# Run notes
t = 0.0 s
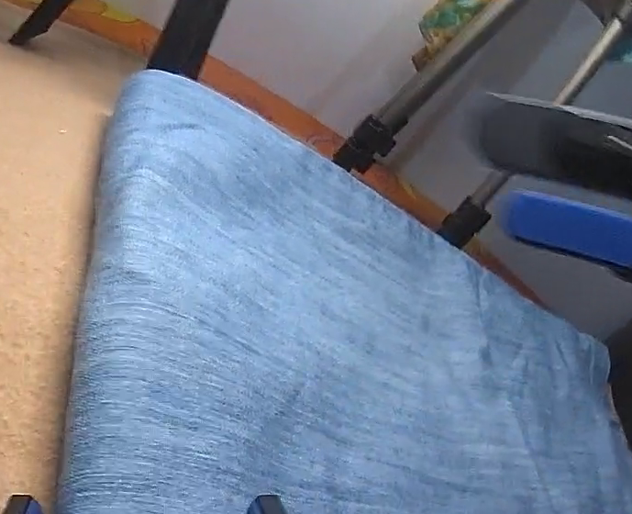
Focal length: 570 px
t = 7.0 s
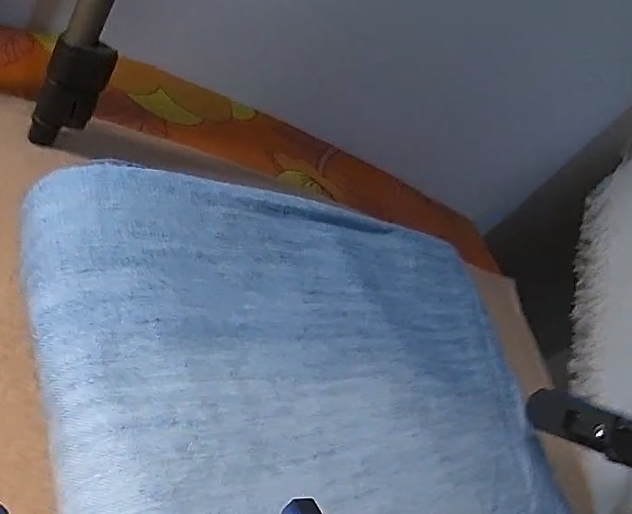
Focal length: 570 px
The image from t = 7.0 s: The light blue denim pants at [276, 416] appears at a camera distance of 150 mm.
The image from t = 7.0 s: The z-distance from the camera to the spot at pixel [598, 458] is 430 mm.
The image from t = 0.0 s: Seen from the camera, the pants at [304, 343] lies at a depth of 196 mm.
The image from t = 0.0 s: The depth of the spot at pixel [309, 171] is 272 mm.
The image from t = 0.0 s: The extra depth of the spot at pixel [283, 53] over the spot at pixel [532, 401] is 98 mm.
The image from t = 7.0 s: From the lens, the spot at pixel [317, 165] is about 356 mm away.
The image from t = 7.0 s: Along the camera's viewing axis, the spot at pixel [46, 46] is 257 mm out.
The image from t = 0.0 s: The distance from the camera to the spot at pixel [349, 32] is 408 mm.
